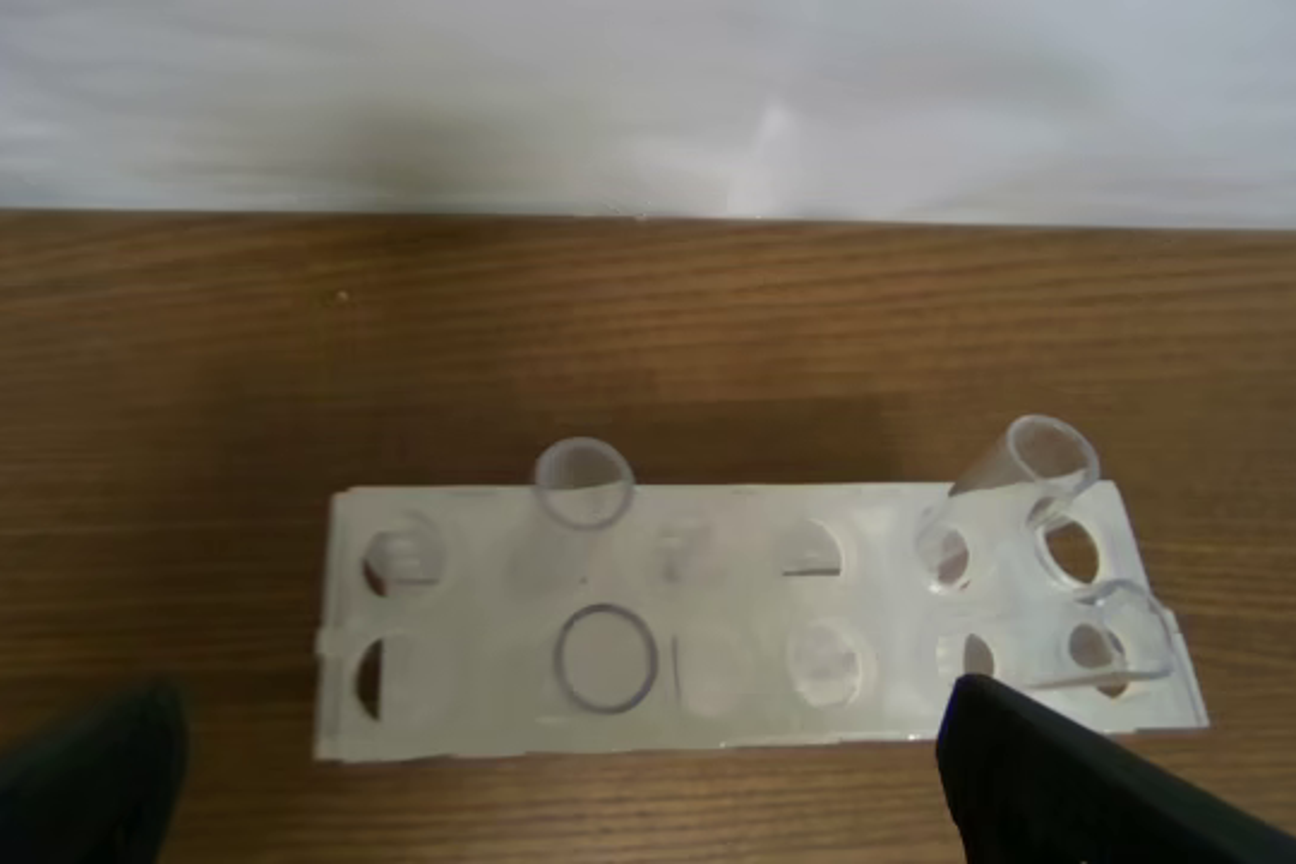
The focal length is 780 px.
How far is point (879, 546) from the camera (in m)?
0.171
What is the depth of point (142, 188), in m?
0.284
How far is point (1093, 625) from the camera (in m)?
0.163
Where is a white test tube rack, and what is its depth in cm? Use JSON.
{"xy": [740, 685], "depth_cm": 15.7}
